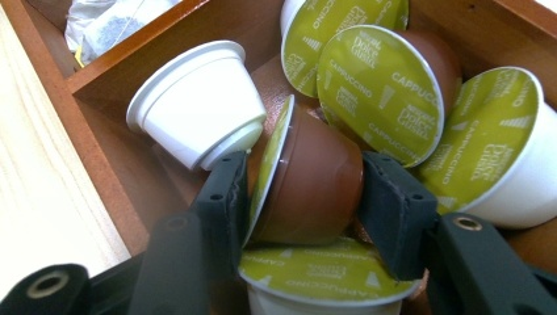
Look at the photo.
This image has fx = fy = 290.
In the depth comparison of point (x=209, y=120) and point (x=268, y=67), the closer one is point (x=209, y=120).
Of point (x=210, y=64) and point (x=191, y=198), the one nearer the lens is point (x=210, y=64).
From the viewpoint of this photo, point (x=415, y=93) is 8 cm away.
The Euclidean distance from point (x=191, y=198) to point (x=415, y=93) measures 10 cm.
